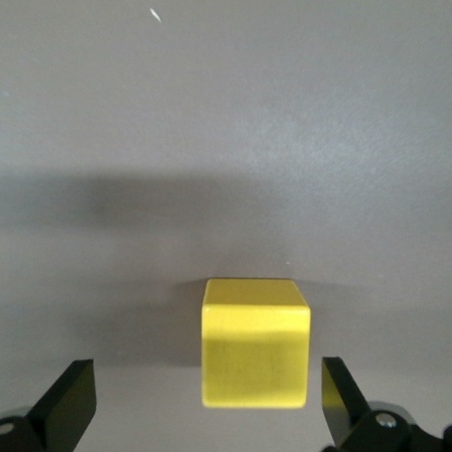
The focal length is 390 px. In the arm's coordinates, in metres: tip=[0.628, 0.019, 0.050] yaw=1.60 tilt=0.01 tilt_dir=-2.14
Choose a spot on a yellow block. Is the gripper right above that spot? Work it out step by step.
Yellow block: at (256, 320)
Where the gripper would land: (209, 355)
Gap right in the picture: about 0.021 m
Gap up in the picture: about 0.016 m
Picture right, in the arm's axes = (cos(yaw), sin(yaw)) = (cos(1.60), sin(1.60)) = (-0.029, 1.000)
Picture up, in the arm's axes = (-sin(yaw), cos(yaw)) = (-1.000, -0.029)
Move = gap right * picture right + gap up * picture up = 0.021 * (-0.029, 1.000) + 0.016 * (-1.000, -0.029) = (-0.017, 0.021) m
Goal = tip + move = (0.628, 0.019) + (-0.017, 0.021) = (0.611, 0.040) m
Length of the move = sqrt((-0.017)^2 + 0.021^2) = 0.027 m
Lined up (within 0.02 m)? 0.027 >= 0.02, so no
